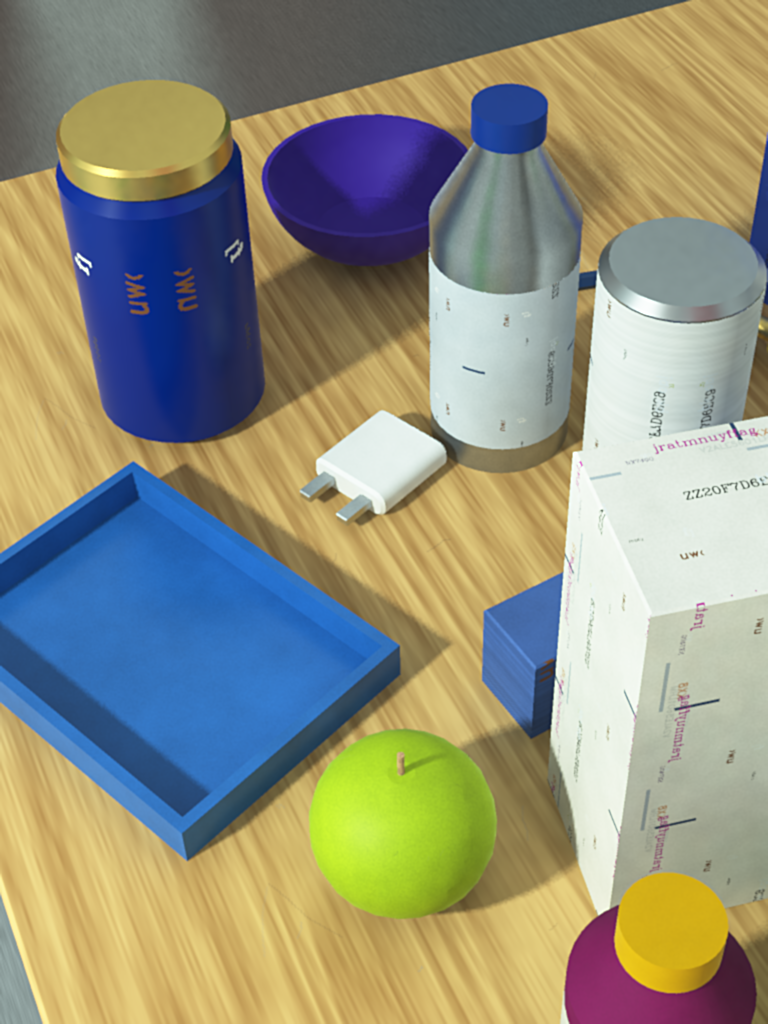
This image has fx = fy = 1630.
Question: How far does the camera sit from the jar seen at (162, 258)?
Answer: 0.671 m

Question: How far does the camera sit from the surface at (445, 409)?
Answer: 0.723 m

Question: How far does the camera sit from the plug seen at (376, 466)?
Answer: 0.719 m

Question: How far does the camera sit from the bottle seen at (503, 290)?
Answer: 0.660 m

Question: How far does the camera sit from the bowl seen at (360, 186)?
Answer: 0.879 m

